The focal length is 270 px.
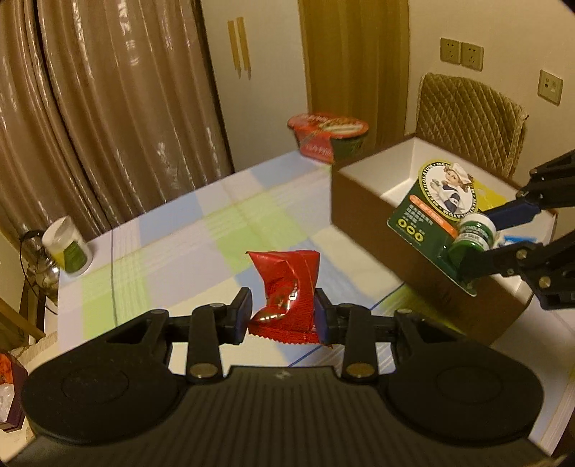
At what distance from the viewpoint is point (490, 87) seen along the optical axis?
0.557 metres

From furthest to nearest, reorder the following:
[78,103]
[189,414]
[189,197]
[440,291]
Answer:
[78,103] > [189,197] > [440,291] > [189,414]

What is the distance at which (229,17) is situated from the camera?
0.791 meters

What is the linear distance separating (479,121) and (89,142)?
165.9 cm

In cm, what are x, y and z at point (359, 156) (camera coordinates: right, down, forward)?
(13.1, -12.2, 42.8)

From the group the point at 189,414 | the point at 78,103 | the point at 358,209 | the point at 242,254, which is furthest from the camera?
the point at 78,103

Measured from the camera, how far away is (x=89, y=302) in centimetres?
37.8

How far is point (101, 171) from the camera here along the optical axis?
1.151 metres

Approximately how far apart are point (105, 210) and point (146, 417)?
1.547 meters

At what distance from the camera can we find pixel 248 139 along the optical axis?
118.3cm

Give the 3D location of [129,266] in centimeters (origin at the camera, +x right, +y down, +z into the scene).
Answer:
(-28.7, 7.0, 44.1)

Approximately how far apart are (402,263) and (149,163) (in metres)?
1.389

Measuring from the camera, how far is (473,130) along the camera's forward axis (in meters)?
0.671

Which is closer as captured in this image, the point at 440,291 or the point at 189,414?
the point at 189,414

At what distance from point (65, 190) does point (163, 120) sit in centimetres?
65.8

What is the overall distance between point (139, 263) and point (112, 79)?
3.609ft

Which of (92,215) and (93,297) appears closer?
(93,297)

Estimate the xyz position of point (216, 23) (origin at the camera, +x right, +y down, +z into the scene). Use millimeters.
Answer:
(-292, -900, 898)

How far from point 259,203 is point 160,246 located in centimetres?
21.5

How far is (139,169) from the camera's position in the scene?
4.256ft

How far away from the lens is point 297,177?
1.959ft

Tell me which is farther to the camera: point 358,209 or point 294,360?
point 358,209

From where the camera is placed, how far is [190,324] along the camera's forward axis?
0.086 m
